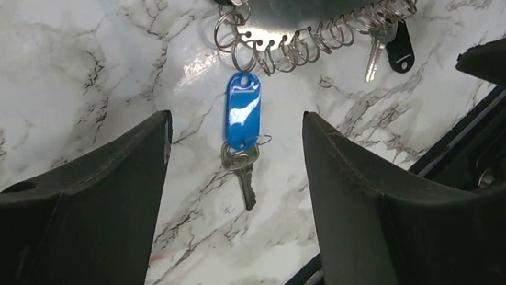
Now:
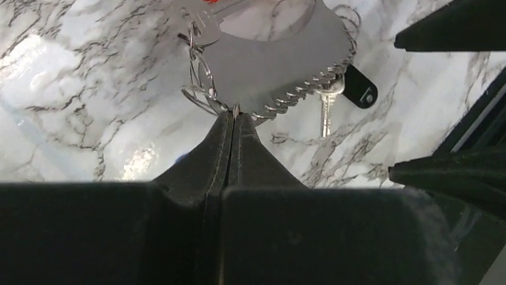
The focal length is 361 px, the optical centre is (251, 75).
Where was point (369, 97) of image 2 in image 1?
[404, 64]
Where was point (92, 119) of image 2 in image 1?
[166, 5]
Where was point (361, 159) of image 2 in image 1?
[385, 126]
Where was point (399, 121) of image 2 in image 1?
[422, 99]
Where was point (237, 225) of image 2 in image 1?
on the gripper
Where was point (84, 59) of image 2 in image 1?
out of view
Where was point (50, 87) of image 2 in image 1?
out of view
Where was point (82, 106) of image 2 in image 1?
out of view
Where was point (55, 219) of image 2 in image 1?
on the gripper
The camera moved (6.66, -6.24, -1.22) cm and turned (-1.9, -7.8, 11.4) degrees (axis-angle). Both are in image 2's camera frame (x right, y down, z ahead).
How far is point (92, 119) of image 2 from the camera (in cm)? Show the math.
Match in image 1: (166, 5)
Lens distortion: small
Without the rotation = (166, 5) rotated by (1.9, 7.8, -11.4) degrees = (203, 8)
Shift in x = 203 - 92 = 111 px
Pixels from centre = 203 - 251 = -48 px
Depth = (focal length · move right - pixels from centre · move ahead) / shift = (361 · 6.66 - (-48) · (-1.22)) / 111 = (2404.26 - 58.56) / 111 = 2345.7 / 111 = 21.1 cm
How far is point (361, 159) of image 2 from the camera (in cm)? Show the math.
Match in image 1: (385, 126)
Lens distortion: small
Without the rotation = (385, 126) rotated by (1.9, 7.8, -11.4) degrees = (450, 83)
Shift in x = 450 - 361 = 89 px
Pixels from centre = 450 - 251 = 199 px
Depth = (focal length · move right - pixels from centre · move ahead) / shift = (361 · 6.66 - 199 · (-1.22)) / 89 = (2404.26 - (-242.78)) / 89 = 2647.04 / 89 = 29.7 cm
